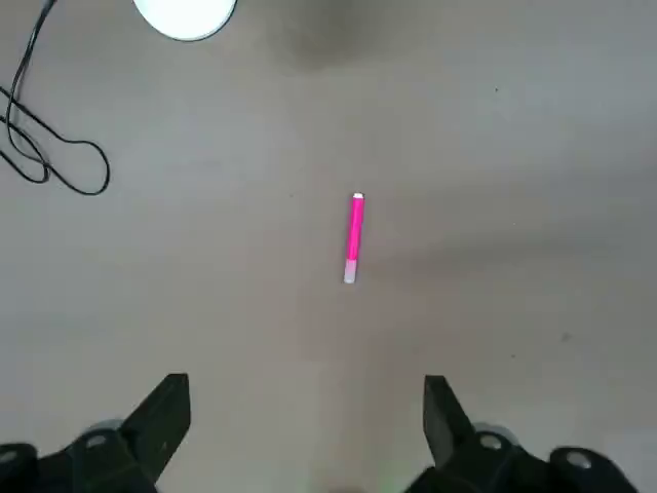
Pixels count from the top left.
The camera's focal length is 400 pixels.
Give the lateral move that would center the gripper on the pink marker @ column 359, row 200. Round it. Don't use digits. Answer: right: four centimetres
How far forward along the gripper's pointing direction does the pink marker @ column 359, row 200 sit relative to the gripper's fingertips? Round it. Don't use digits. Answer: forty-two centimetres
